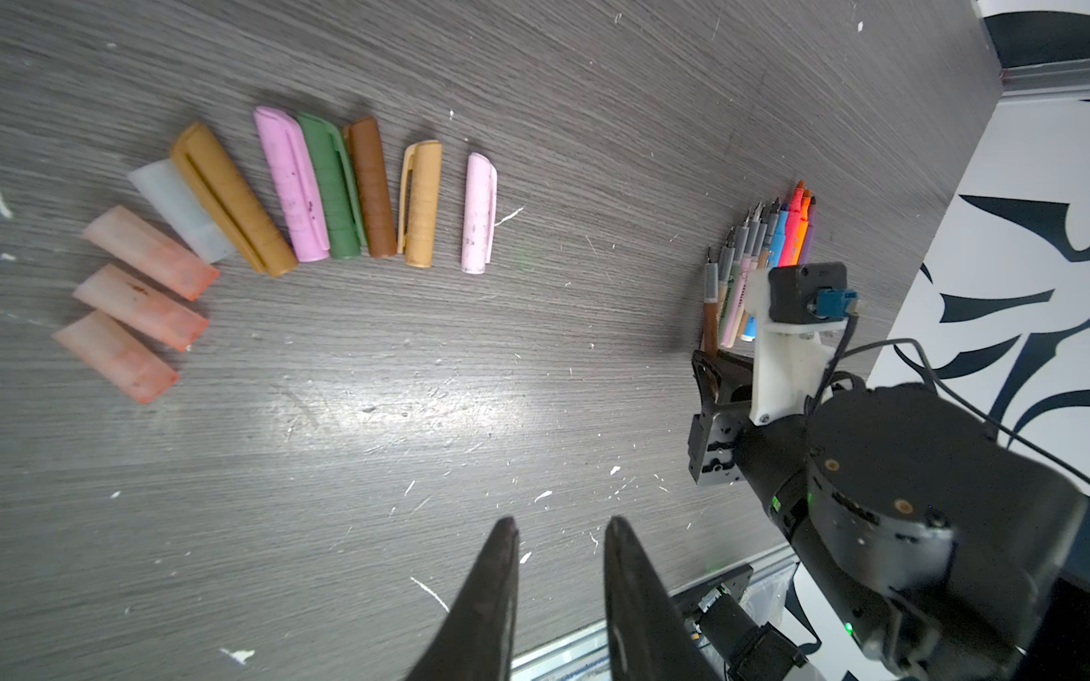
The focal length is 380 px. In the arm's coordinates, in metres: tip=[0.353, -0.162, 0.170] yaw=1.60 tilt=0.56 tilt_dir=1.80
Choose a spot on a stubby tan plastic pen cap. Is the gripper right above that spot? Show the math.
Stubby tan plastic pen cap: at (206, 166)
Going straight down, the gripper lands at: (415, 334)
Error right in the image ≈ -0.070 m
Error up in the image ≈ 0.084 m
Image right, in the arm's axes = (cos(yaw), sin(yaw)) = (cos(1.60), sin(1.60)) = (-0.029, 1.000)
Image up, in the arm's axes = (-sin(yaw), cos(yaw)) = (-1.000, -0.029)
Move = error right × image right + error up × image up = -0.070 × (-0.029, 1.000) + 0.084 × (-1.000, -0.029) = (-0.082, -0.072) m
Target = tip + move = (0.353, -0.162) + (-0.082, -0.072) = (0.271, -0.234) m
Length of the move = √((-0.082)² + (-0.072)²) = 0.109 m
Lined up (within 0.02 m)? 0.109 ≥ 0.02, so no
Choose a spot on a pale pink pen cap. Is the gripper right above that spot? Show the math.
Pale pink pen cap: at (478, 225)
Going straight down, the gripper lands at: (415, 334)
Error right in the image ≈ 0.039 m
Error up in the image ≈ 0.056 m
Image right, in the arm's axes = (cos(yaw), sin(yaw)) = (cos(1.60), sin(1.60)) = (-0.029, 1.000)
Image up, in the arm's axes = (-sin(yaw), cos(yaw)) = (-1.000, -0.029)
Move = error right × image right + error up × image up = 0.039 × (-0.029, 1.000) + 0.056 × (-1.000, -0.029) = (-0.057, 0.037) m
Target = tip + move = (0.353, -0.162) + (-0.057, 0.037) = (0.296, -0.125) m
Length of the move = √((-0.057)² + 0.037²) = 0.068 m
Lined up (within 0.02 m)? 0.068 ≥ 0.02, so no
